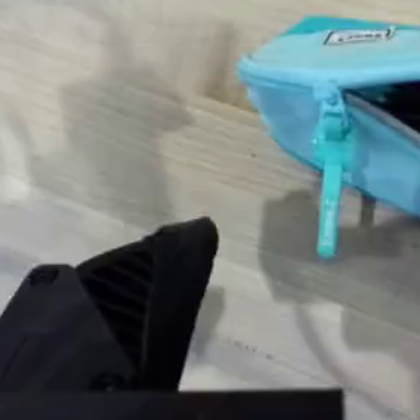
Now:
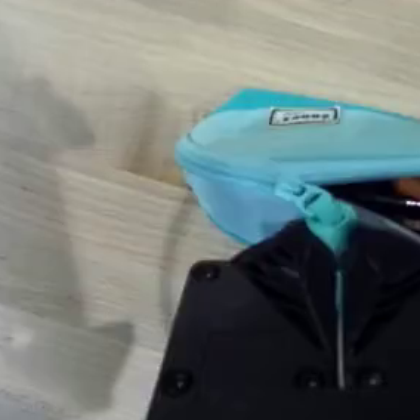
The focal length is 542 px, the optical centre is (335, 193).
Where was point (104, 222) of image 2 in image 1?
[185, 143]
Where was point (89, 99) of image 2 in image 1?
[173, 32]
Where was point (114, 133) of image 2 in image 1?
[194, 62]
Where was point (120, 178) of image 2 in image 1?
[199, 103]
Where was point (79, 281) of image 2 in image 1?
[164, 196]
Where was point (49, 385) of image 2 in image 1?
hidden
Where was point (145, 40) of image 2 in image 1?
out of view
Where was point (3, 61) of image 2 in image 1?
out of view
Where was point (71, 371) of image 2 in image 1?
hidden
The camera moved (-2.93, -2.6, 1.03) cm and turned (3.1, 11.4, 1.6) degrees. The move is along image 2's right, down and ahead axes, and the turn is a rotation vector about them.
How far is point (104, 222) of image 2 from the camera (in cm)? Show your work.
In image 1: (185, 143)
Lens distortion: small
Without the rotation = (185, 143) rotated by (-3.1, -11.4, -1.6) degrees = (60, 176)
Disparity in y = 176 - 222 = -46 px
Pixels from centre = 176 - 193 = -17 px
Depth = (focal length · move down - pixels from centre · move ahead) / disparity = (542 · (-2.6) - (-17) · 1.03) / (-46) = (-1409.2 - (-17.51)) / (-46) = -1391.69 / (-46) = 30.3 cm
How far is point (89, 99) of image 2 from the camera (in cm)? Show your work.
In image 1: (173, 32)
Lens distortion: small
Without the rotation = (173, 32) rotated by (-3.1, -11.4, -1.6) degrees = (45, 58)
Disparity in x = 45 - 89 = -44 px
Pixels from centre = 45 - 335 = -290 px
Depth = (focal length · move right - pixels from centre · move ahead) / disparity = (542 · (-2.93) - (-290) · 1.03) / (-44) = (-1588.06 - (-298.7)) / (-44) = -1289.36 / (-44) = 29.3 cm
